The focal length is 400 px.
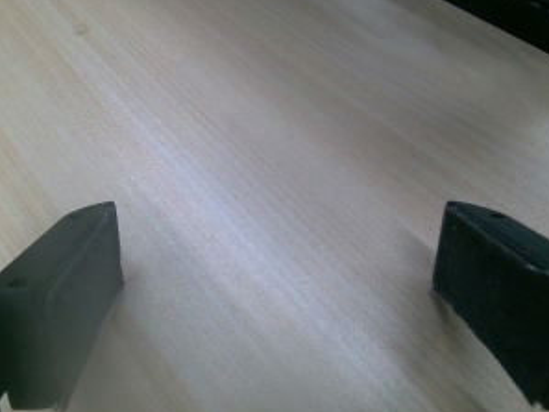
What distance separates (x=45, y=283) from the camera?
58 mm

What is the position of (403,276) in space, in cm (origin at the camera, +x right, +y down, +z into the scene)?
(3.3, 1.8, 10.6)

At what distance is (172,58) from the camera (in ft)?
0.454

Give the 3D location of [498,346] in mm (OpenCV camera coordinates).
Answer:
(40, 25, 75)

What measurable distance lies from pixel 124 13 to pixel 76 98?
0.044 metres

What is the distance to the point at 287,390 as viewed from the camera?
0.091 metres

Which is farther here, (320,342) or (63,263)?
(320,342)

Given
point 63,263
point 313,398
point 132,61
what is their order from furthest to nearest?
point 132,61, point 313,398, point 63,263

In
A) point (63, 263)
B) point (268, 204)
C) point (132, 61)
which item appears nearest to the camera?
point (63, 263)

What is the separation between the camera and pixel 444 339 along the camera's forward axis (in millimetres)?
99

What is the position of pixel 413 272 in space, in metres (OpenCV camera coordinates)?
(0.035, 0.017, 0.106)

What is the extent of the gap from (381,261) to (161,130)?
75 mm

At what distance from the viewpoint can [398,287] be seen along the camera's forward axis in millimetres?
104

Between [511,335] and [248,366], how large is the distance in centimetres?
5.3

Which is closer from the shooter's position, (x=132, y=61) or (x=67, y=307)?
(x=67, y=307)

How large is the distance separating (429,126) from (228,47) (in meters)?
0.074

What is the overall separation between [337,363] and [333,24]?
118 mm

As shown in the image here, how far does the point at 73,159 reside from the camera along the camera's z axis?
0.382 ft

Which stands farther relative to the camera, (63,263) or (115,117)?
(115,117)

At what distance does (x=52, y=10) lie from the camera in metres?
0.148

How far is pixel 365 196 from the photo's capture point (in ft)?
0.380

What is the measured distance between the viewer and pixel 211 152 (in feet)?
0.395

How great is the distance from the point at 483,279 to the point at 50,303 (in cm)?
7.5
